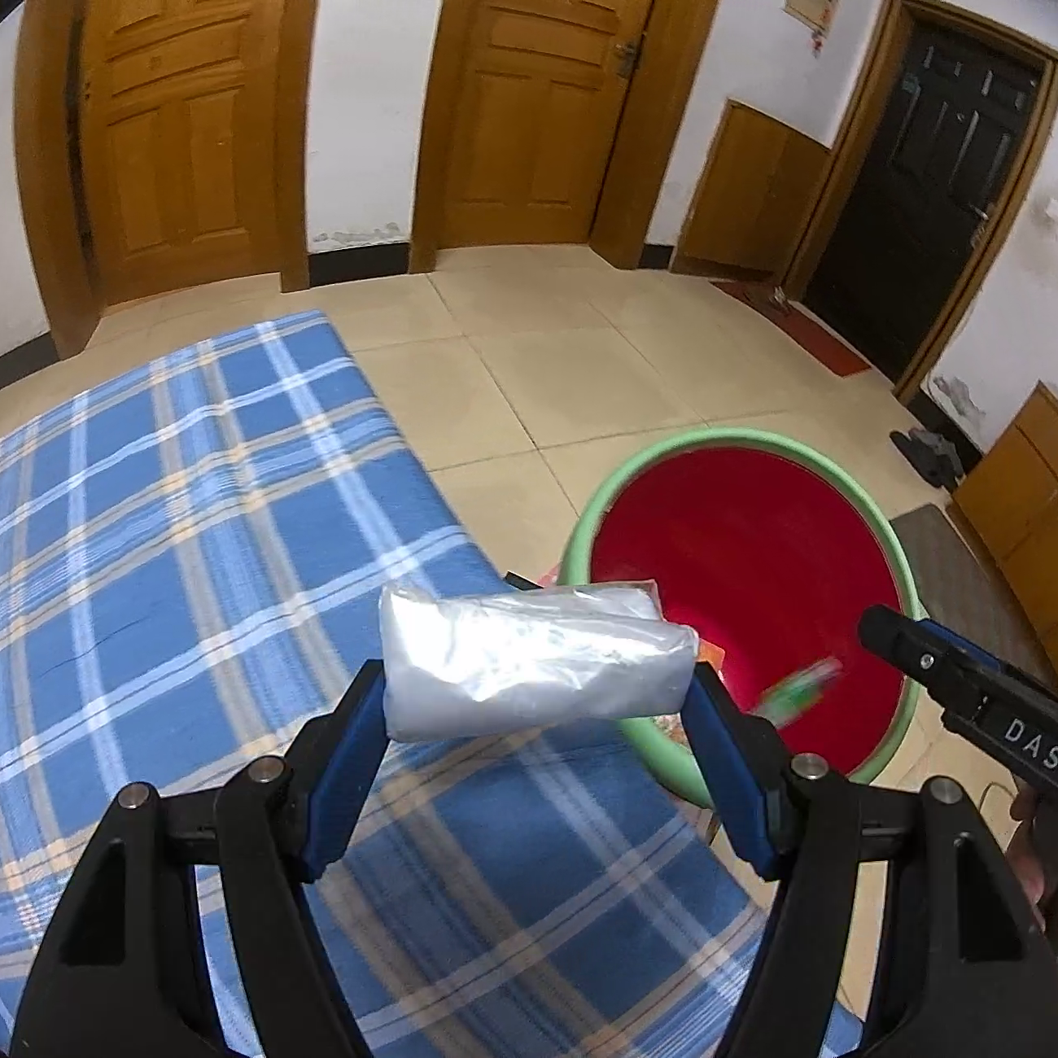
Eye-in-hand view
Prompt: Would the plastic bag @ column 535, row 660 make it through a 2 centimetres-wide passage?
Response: no

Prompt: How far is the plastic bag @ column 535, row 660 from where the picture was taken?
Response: 10.5 centimetres

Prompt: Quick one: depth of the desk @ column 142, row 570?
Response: 17.5 centimetres

